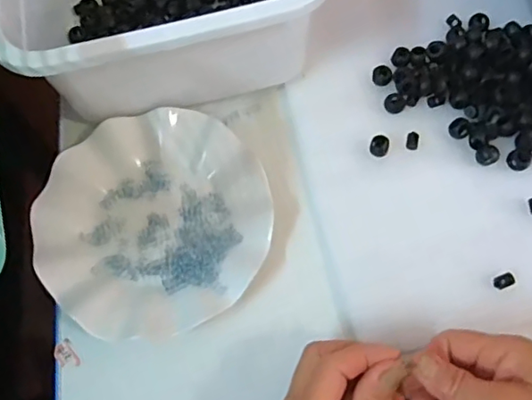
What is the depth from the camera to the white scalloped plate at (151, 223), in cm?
42.8
